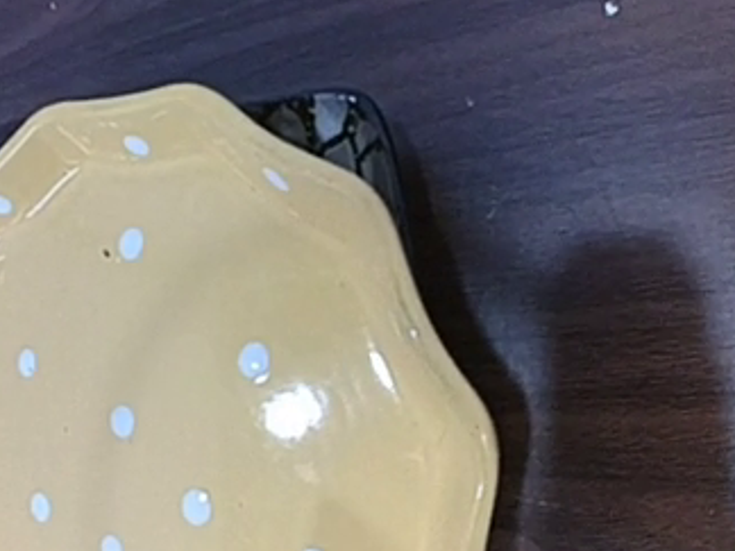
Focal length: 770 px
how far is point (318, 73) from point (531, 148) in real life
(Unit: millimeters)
about 64 mm
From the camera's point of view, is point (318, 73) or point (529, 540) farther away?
point (318, 73)
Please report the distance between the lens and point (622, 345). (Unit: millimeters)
about 175 mm
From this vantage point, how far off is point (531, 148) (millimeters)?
about 187 mm
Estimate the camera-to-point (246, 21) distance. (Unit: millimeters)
about 220 mm
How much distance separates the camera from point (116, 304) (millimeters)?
about 187 mm
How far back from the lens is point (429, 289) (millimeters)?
about 192 mm
